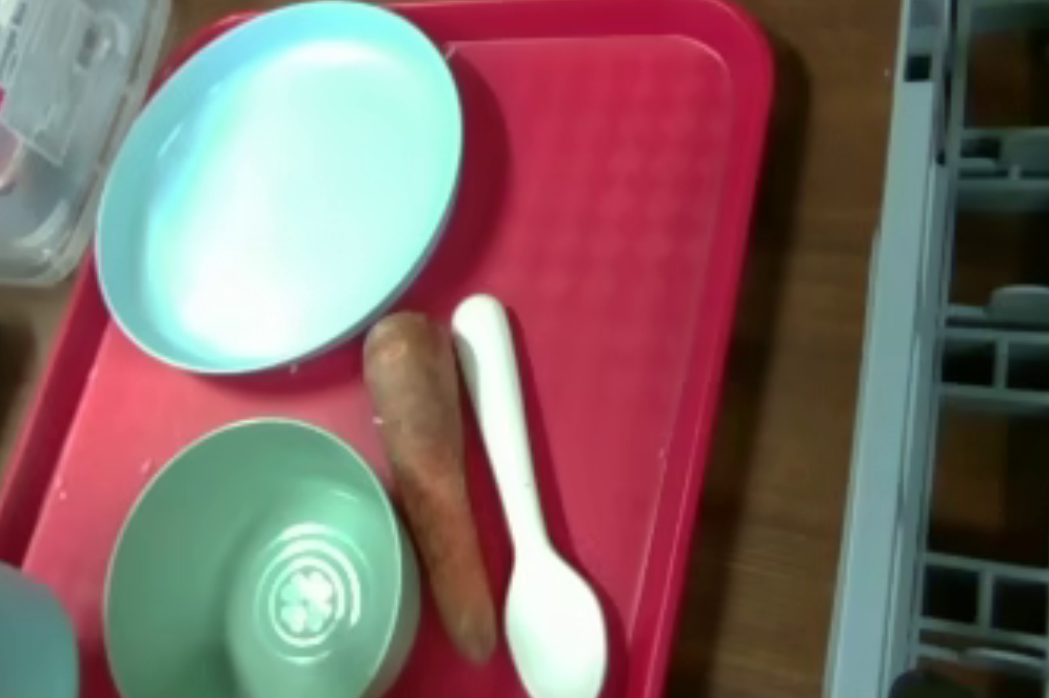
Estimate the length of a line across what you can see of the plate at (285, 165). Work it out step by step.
Real size: about 18.5 cm
Edges: (131, 339), (428, 42)
Apparent size = sqrt((428 - 131)^2 + (339 - 42)^2) = 420 px
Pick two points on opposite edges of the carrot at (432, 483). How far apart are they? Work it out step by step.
Real size: about 12.5 cm
Edges: (398, 313), (468, 660)
Apparent size = sqrt((468 - 398)^2 + (660 - 313)^2) = 354 px
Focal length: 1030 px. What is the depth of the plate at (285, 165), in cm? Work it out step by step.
Distance = focal length * real size / apparent size = 1030 * 18.5 / 420 = 45.4 cm
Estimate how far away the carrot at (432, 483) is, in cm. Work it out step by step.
Distance = focal length * real size / apparent size = 1030 * 12.5 / 354 = 36.4 cm
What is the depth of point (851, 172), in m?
0.364
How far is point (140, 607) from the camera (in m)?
0.380
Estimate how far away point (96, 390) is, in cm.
47.7
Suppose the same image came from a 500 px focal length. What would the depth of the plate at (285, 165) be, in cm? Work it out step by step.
Distance = focal length * real size / apparent size = 500 * 18.5 / 420 = 22.0 cm
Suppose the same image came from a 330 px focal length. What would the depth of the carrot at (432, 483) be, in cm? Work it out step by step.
Distance = focal length * real size / apparent size = 330 * 12.5 / 354 = 11.7 cm
